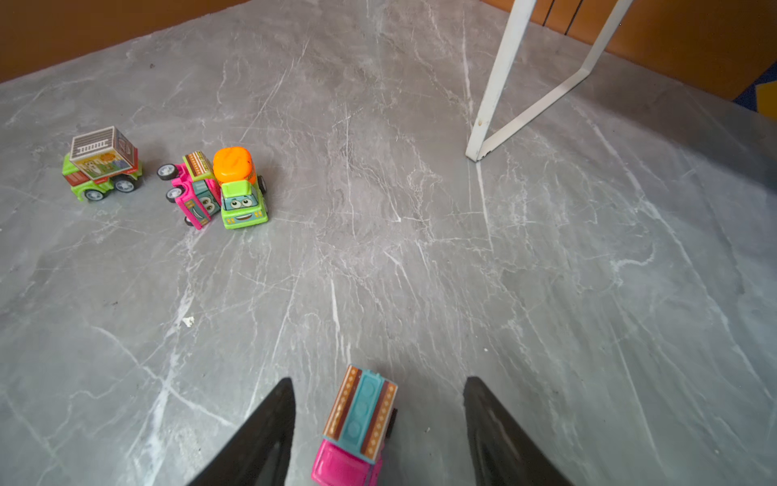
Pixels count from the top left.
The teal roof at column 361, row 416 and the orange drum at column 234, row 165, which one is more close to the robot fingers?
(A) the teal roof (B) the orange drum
A

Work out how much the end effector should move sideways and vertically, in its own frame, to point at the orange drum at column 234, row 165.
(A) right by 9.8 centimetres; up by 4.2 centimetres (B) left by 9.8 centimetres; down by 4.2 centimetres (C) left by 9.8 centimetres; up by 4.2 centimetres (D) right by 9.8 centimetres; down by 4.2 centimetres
C

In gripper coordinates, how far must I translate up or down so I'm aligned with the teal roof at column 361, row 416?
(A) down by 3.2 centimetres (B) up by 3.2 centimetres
A

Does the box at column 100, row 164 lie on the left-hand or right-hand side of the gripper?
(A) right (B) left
B

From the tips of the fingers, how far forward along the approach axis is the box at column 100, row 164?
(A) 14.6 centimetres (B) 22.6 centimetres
A

